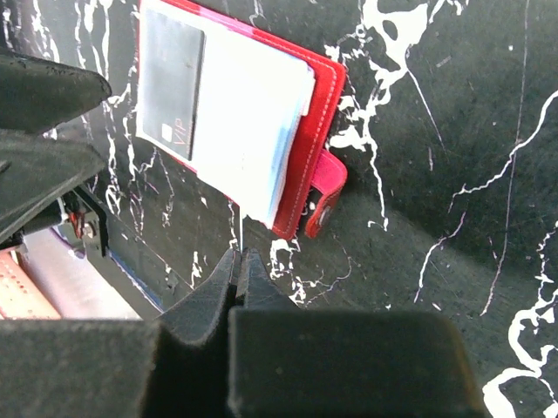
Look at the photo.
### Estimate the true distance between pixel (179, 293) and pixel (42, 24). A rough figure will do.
29 cm

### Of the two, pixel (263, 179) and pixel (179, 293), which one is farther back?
Pixel (179, 293)

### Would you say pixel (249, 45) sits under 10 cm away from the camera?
Nope

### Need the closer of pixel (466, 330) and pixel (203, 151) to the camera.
Pixel (466, 330)

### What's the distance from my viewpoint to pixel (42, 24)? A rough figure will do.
35 cm

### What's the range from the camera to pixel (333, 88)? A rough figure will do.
17 cm

